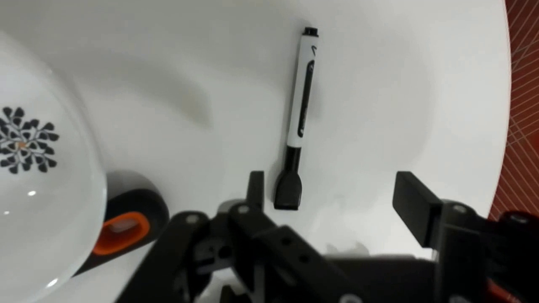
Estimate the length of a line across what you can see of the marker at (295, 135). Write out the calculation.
Physical span ≈ 12.7 cm
Endpoints: (285, 209), (312, 27)
Apparent span = √((312 - 285)² + (209 - 27)²) = 184 px
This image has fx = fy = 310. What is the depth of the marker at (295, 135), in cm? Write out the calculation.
Distance from the camera = focal length · physical span / apparent span = 310 · 12.7 / 184 = 21.4 cm
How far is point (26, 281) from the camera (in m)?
0.163
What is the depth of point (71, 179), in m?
0.197
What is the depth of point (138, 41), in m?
0.186
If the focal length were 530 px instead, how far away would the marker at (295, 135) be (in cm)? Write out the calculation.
Distance from the camera = focal length · physical span / apparent span = 530 · 12.7 / 184 = 36.6 cm
